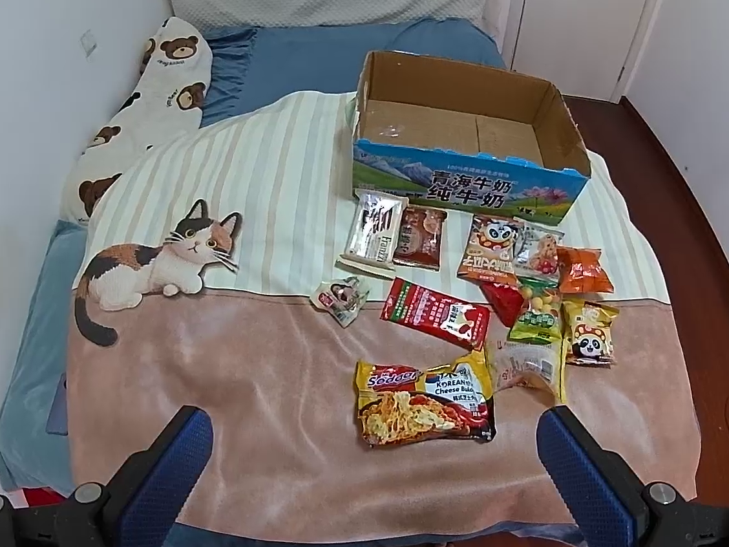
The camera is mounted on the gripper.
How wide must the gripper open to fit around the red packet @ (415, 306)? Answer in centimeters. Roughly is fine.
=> 5 cm
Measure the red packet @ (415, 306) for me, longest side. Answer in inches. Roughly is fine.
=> 4 in
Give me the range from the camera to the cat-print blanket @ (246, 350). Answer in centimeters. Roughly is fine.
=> 39 cm
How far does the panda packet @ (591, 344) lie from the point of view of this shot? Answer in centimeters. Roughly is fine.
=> 39 cm
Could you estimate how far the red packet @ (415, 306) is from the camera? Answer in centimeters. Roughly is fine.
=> 42 cm
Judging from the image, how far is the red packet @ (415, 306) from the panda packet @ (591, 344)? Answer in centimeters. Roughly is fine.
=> 21 cm
